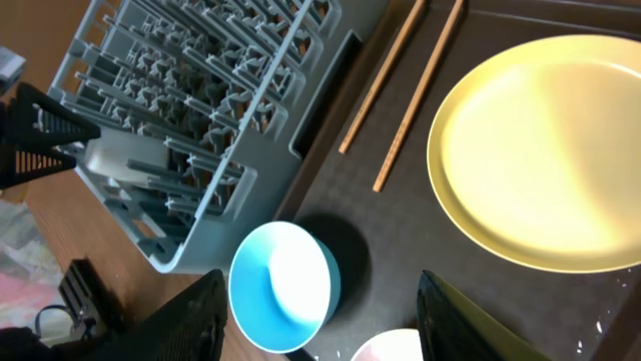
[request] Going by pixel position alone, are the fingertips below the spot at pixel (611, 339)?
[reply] no
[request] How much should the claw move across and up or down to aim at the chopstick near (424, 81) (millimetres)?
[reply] 103 to the right / 26 up
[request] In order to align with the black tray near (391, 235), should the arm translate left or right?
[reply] right
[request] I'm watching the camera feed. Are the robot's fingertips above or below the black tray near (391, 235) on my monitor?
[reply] below
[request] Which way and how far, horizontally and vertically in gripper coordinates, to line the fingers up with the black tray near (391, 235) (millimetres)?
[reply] 69 to the right / 107 down
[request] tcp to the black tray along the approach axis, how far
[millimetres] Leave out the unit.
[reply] 190
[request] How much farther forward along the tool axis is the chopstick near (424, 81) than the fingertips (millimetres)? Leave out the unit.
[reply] 259
